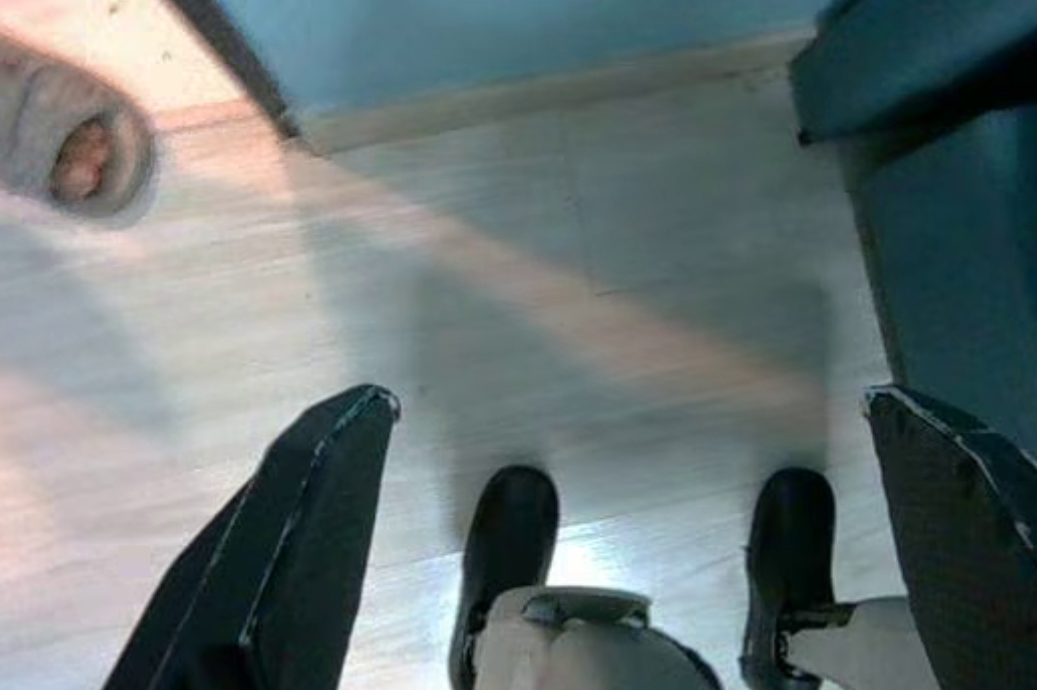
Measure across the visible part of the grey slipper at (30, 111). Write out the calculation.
Actual span ≈ 11.4 cm
Edges: (0, 188), (55, 52)
Span in the image = √((55 − 0)² + (188 − 52)²) = 147 px
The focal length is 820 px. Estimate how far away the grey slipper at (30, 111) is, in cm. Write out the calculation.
Distance = focal length × actual span ÷ span in the image = 820 × 11.4 ÷ 147 = 63.6 cm
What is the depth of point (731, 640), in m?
0.693
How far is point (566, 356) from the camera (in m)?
0.675
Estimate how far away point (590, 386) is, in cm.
67.9
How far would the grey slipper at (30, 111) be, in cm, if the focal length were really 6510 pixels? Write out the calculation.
Distance = focal length × actual span ÷ span in the image = 6510 × 11.4 ÷ 147 = 504.9 cm
